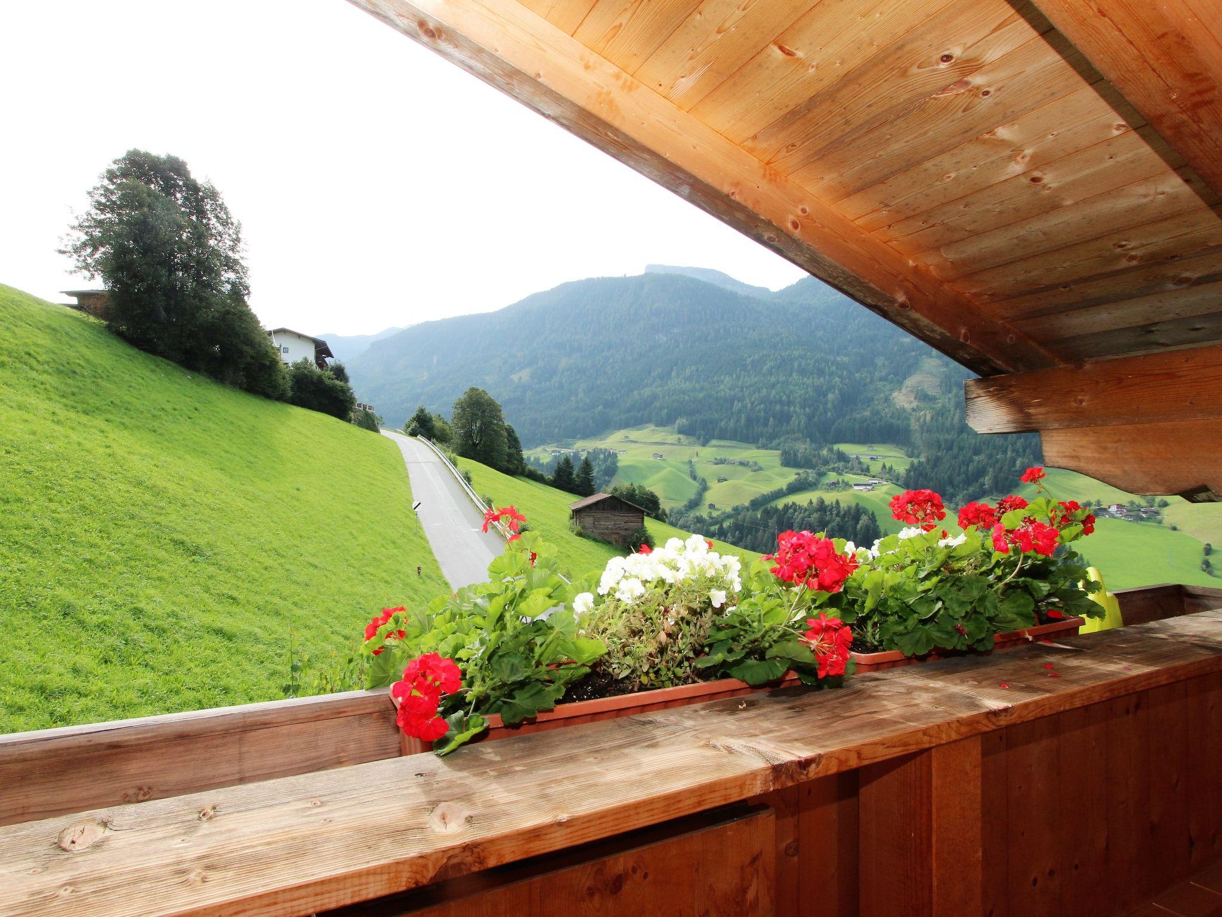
what depth is the terracotta planter at x=607, y=709 at
[m]
1.41 meters

what depth is the potted plant at x=971, y=577 at
[m]
1.78 meters

what depth is the spot at x=477, y=37 at
[m]
1.45 meters

what depth is the spot at x=1078, y=146 at
[m]
1.61 meters

